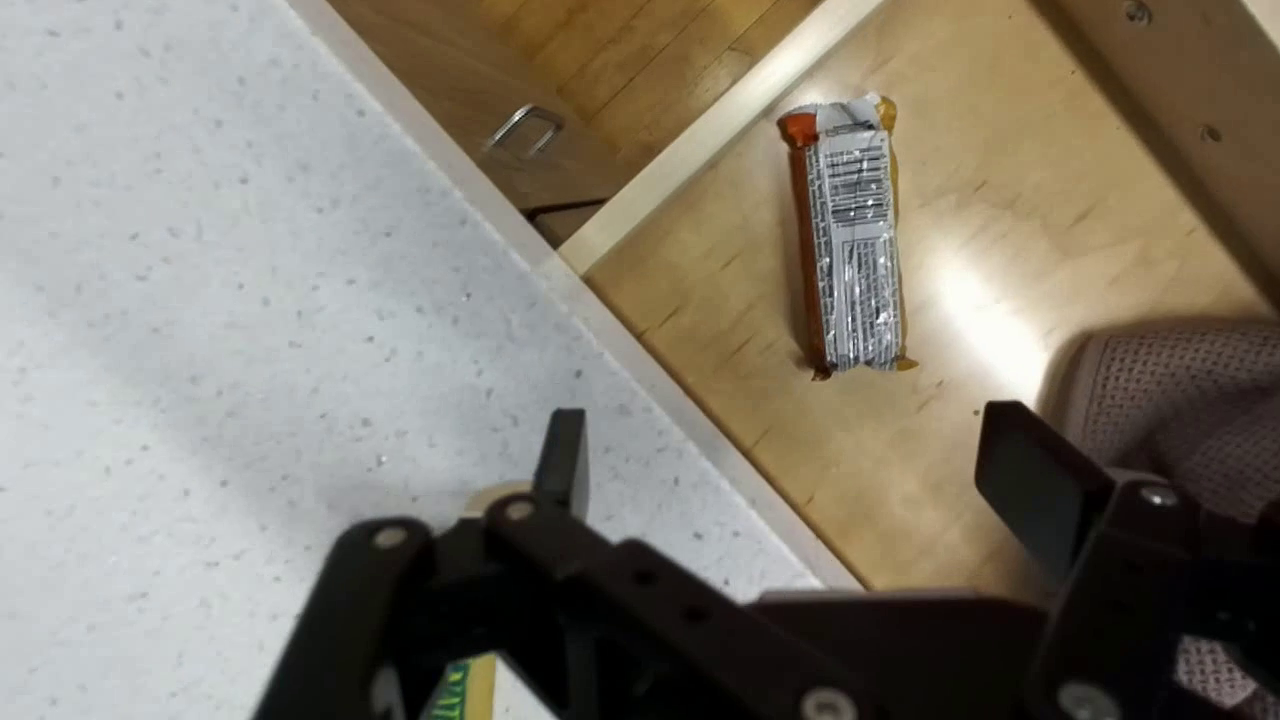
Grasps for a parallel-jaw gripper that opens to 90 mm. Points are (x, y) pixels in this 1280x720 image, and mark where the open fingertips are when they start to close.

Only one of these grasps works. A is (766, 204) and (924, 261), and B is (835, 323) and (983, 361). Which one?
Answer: A

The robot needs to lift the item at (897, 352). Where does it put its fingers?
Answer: [[777, 252], [914, 231]]

